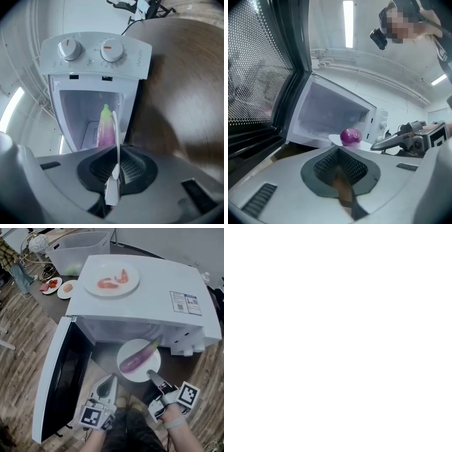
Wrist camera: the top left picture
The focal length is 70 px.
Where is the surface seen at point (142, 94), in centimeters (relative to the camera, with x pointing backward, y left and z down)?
(-16.7, -8.5, -4.8)

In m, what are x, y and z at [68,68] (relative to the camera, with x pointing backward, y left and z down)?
(-0.103, 0.086, -0.082)

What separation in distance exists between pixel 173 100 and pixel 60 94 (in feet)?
0.796

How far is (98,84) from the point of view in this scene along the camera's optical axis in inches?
5.85

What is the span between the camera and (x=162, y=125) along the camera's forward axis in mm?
98

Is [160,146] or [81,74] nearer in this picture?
[160,146]

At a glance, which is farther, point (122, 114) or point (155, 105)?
point (122, 114)

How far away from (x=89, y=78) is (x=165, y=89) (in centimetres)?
15.8

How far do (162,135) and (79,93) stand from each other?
35.1 centimetres

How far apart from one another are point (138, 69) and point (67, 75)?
15.8 cm

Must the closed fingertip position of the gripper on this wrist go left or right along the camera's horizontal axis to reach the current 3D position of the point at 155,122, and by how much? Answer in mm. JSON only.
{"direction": "right", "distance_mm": 86}

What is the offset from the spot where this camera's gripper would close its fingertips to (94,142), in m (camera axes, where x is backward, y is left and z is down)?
(-0.239, 0.102, 0.120)

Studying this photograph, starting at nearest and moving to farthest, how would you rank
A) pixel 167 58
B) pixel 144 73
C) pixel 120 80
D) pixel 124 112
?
pixel 167 58 → pixel 144 73 → pixel 120 80 → pixel 124 112

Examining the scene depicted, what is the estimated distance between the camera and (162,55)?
83 millimetres

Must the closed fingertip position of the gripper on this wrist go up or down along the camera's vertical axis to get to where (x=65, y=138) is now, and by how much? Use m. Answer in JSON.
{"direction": "down", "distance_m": 0.048}

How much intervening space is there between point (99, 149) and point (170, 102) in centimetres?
13.3

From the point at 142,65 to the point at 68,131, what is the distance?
0.285 metres

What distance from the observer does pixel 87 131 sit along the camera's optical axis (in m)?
0.394

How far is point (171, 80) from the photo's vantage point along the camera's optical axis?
7.6 centimetres

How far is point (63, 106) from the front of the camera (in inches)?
6.58

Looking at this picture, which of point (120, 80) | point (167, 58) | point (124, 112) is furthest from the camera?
point (124, 112)

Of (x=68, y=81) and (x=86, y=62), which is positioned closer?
(x=86, y=62)

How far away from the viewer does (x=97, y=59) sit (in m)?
0.099

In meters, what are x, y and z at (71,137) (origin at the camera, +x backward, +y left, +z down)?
(-0.216, 0.150, 0.091)

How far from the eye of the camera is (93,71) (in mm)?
120

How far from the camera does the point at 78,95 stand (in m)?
0.286

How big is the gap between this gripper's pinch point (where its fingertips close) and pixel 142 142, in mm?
102
